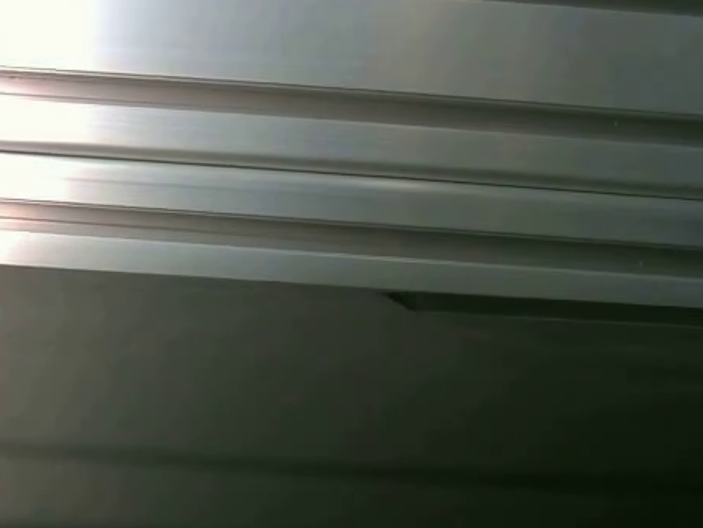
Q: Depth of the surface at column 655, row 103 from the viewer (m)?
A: Roughly 0.192 m from the viewpoint.
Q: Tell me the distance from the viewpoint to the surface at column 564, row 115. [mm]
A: 196 mm, roughly.
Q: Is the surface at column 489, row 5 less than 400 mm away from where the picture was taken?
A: Yes
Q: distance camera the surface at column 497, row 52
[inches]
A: 7.4 in from the camera.
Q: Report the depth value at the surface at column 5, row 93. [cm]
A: Roughly 19.5 cm from the viewpoint.
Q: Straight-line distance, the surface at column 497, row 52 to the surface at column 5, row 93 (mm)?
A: That's roughly 158 mm.
